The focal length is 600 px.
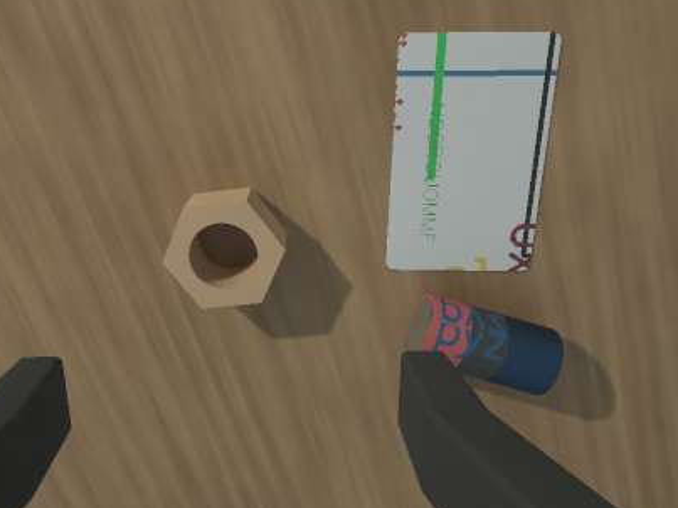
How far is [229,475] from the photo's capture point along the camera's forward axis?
0.873 ft

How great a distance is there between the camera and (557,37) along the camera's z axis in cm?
21.1

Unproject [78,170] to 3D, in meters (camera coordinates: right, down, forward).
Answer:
(-0.098, -0.031, 0.217)

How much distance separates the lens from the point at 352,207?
0.227m

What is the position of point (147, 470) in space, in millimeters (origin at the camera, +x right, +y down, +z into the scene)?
(-87, 97, 263)

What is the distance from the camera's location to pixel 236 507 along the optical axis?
272mm

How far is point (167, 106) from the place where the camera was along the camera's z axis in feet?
0.693

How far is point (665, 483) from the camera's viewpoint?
27.6 cm

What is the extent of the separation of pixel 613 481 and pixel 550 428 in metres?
0.040

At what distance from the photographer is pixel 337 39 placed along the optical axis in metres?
0.207

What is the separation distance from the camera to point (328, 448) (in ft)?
0.864

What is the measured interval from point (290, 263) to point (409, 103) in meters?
0.074
